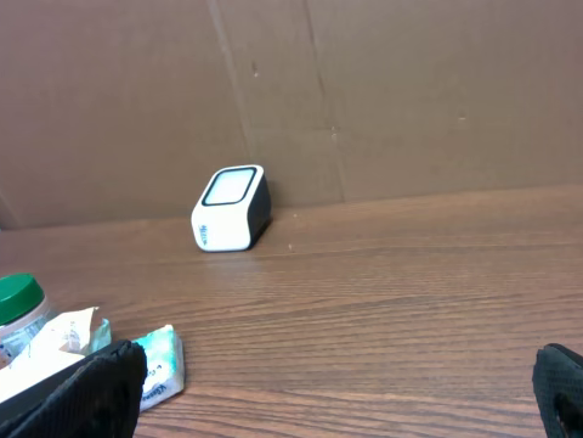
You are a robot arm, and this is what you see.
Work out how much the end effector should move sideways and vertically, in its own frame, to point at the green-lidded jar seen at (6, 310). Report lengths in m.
0.327 left / 0.164 down

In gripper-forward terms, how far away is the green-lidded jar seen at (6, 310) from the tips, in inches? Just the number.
9.0

